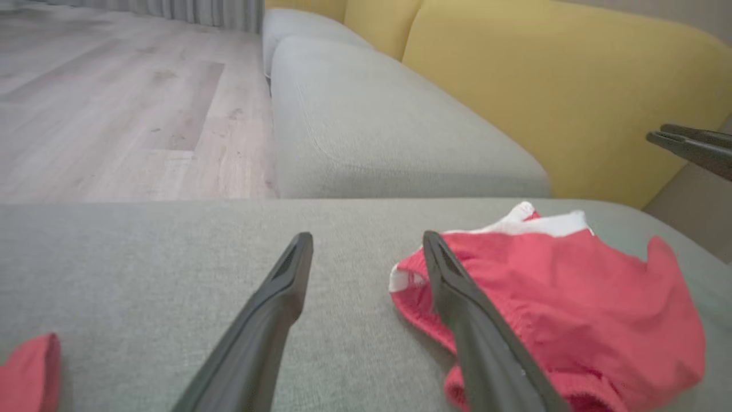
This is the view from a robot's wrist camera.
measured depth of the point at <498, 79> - 82 cm
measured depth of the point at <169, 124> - 104 cm
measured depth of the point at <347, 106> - 57 cm
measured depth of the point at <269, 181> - 90 cm
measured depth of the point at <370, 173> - 45 cm
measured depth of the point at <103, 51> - 149 cm
